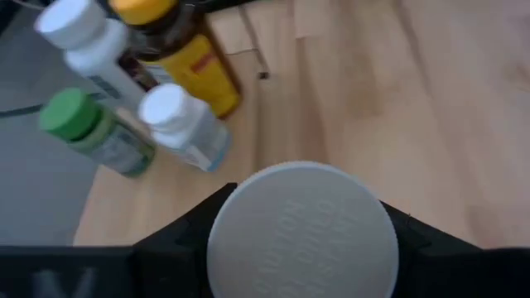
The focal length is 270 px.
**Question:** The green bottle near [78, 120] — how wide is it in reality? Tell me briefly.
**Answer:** Best guess: 4.4 cm.

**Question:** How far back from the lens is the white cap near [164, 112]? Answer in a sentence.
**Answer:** It's about 20.2 cm away.

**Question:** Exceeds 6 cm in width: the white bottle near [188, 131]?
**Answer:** nope

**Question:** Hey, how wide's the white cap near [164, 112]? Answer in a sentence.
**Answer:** I'd put it at 3.8 cm.

